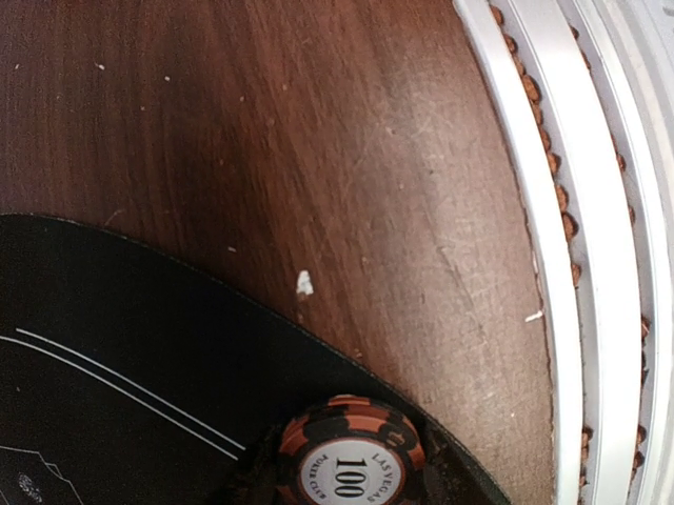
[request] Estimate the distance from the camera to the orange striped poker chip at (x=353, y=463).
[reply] about 3.1 inches
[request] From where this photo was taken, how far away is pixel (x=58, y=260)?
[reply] about 3.7 inches
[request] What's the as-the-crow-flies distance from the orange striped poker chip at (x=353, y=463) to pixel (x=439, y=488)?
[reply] about 1.0 inches
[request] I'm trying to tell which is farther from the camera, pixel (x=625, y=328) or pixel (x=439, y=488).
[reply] pixel (x=625, y=328)
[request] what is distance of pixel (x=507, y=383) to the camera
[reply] about 3.8 inches
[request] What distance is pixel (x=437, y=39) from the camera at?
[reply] about 3.5 inches
